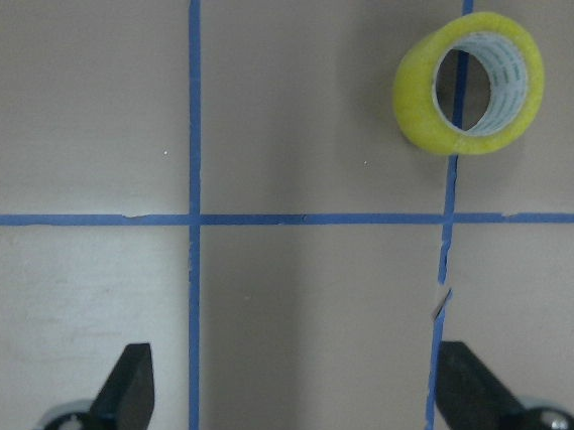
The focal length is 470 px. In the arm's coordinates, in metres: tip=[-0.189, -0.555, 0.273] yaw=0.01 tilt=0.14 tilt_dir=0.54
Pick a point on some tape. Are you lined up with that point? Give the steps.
Tape: at (505, 49)
Spot straight below the gripper: (241, 242)
Offset right in the picture ≈ 0.218 m
Offset up in the picture ≈ 0.162 m
Picture right, in the arm's axes = (cos(yaw), sin(yaw)) = (cos(0.01), sin(0.01)) = (1.000, 0.010)
Picture up, in the arm's axes = (-sin(yaw), cos(yaw)) = (-0.010, 1.000)
Move = offset right · picture right + offset up · picture up = 0.218 · (1.000, 0.010) + 0.162 · (-0.010, 1.000) = (0.216, 0.164) m
Goal = tip + move = (-0.189, -0.555) + (0.216, 0.164) = (0.027, -0.391) m
Length of the move = √(0.216² + 0.164²) = 0.271 m
Lined up (within 0.02 m)? 0.271 ≥ 0.02, so no
